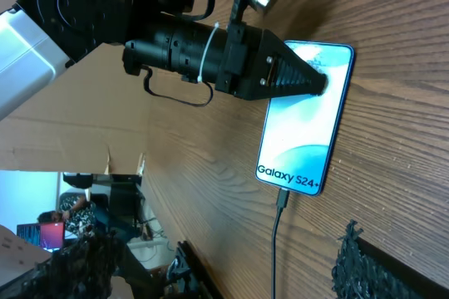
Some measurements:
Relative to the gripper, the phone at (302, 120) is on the right.
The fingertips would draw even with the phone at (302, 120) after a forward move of 0.217m.
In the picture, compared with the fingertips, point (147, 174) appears higher.
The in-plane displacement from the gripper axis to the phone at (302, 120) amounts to 0.080m right and 0.026m down.
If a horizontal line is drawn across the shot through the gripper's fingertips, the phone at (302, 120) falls above it.
